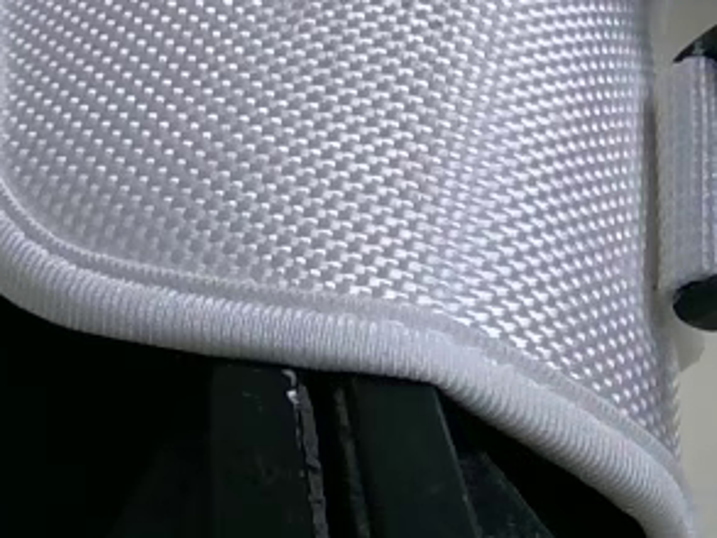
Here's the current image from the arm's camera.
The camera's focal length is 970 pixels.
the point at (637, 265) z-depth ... 10 centimetres
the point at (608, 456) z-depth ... 9 centimetres
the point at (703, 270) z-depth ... 10 centimetres
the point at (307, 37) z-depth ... 10 centimetres
